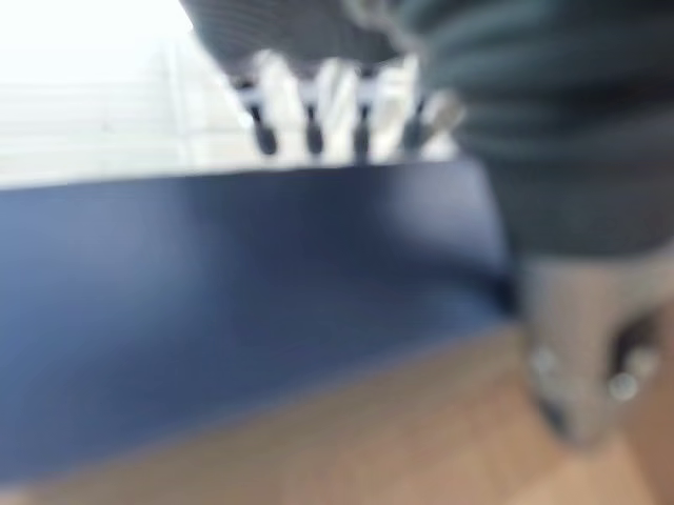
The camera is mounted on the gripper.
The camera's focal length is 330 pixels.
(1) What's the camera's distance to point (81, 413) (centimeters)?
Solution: Roughly 7.2 cm.
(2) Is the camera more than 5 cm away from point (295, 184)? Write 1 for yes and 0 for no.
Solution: 1
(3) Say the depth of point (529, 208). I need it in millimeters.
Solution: Roughly 77 mm.
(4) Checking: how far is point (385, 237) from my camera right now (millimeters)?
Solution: Roughly 100 mm.
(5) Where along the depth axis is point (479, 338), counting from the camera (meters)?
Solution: Roughly 0.106 m.
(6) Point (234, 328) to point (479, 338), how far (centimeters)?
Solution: Roughly 7.5 cm.
